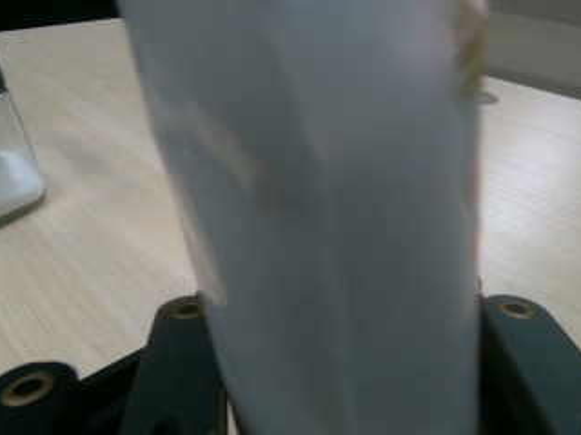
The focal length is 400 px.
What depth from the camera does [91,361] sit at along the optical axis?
0.511 ft

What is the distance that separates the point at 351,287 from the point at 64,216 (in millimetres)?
221

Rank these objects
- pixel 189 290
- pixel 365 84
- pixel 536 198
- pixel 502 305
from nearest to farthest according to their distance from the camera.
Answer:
pixel 365 84
pixel 502 305
pixel 189 290
pixel 536 198

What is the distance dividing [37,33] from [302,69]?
0.639 m

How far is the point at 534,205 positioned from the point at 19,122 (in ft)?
1.024

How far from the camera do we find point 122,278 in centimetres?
19.1

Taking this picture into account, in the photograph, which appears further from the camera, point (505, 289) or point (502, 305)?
point (505, 289)

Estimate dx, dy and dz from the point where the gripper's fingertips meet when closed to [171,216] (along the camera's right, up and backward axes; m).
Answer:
(-0.078, 0.007, -0.118)

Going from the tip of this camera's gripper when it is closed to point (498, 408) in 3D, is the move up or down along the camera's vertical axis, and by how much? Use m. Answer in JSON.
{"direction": "down", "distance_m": 0.025}

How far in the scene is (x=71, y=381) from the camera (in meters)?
0.062

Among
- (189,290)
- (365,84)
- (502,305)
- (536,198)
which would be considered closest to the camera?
(365,84)

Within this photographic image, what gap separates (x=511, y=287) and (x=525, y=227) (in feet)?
0.190

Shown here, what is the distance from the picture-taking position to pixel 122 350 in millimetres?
160

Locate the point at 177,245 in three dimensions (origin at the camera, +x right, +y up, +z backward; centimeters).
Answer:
(-6.0, -1.5, -21.1)

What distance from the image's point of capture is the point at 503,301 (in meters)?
0.079

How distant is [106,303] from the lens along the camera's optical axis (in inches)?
7.05

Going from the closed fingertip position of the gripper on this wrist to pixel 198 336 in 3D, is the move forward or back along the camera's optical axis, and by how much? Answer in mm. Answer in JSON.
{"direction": "back", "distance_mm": 41}

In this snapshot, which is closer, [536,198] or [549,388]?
[549,388]

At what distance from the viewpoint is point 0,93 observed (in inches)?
7.63

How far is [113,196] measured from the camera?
9.66 inches

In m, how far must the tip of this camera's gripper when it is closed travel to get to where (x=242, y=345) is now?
0.054

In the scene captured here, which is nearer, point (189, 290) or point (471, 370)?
point (471, 370)

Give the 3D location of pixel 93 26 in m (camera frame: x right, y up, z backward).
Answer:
(-0.289, 0.281, -0.576)

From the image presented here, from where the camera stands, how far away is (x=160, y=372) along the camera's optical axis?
0.204 ft

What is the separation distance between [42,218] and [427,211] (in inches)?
9.17

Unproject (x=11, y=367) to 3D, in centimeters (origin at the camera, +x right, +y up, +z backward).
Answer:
(-10.8, -5.8, -15.3)

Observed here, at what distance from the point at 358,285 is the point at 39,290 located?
181 mm
